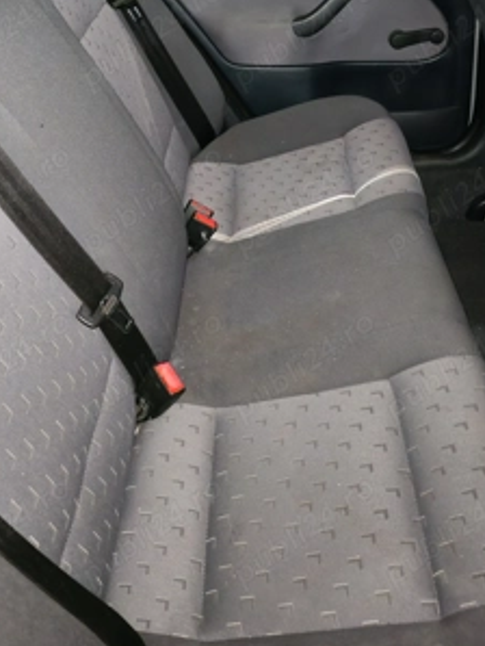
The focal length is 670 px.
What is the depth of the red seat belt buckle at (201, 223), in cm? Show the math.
Edges: (190, 199), (197, 252)
Physical size ≈ 9.8 cm
Size in the image = √((197 - 190)² + (252 - 199)²) = 53 px
Distance from the camera = focal length · physical size / size in the image = 670 · 9.8 / 53 = 123.9 cm
